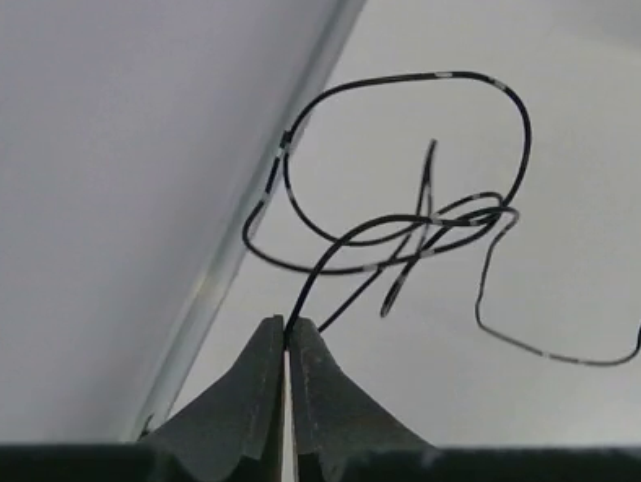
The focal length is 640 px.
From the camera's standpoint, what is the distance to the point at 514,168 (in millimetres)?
431

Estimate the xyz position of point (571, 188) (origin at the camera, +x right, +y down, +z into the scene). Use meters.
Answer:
(0.161, -0.034, 0.416)

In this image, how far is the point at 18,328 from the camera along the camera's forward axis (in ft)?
1.305

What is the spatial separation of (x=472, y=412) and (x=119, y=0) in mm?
330

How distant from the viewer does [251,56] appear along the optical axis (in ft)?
1.638

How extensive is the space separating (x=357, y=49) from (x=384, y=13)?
3.4 centimetres

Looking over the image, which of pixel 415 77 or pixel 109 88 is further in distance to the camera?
pixel 415 77

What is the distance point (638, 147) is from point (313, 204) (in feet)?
0.716

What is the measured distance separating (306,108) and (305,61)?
0.049 m

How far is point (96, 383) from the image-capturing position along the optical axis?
485 millimetres

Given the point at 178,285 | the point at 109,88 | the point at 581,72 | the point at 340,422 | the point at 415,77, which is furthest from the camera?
the point at 178,285

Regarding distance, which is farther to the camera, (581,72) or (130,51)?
(581,72)

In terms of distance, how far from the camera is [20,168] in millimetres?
357

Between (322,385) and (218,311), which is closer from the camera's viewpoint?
(322,385)

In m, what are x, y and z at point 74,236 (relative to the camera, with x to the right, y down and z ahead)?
(-0.161, -0.003, 0.410)

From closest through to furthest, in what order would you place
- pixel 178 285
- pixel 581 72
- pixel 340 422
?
1. pixel 340 422
2. pixel 581 72
3. pixel 178 285

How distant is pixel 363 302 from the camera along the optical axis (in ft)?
1.454

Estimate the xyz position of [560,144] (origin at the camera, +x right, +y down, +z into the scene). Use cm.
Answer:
(15.7, -6.3, 42.5)

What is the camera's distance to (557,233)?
1.350 feet

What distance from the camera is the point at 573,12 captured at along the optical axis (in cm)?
44.4

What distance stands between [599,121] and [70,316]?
1.235 feet

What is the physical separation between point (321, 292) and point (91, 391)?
19.6 cm

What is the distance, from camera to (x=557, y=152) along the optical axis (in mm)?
424
